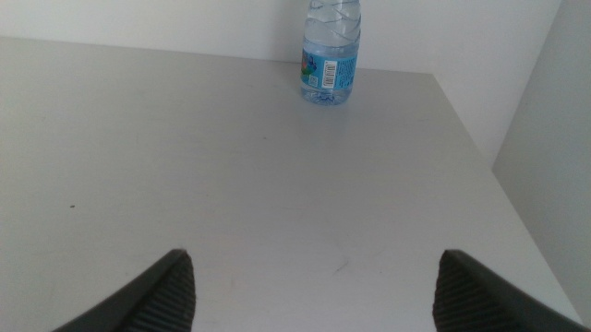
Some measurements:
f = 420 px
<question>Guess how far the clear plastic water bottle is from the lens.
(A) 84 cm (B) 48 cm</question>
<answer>B</answer>
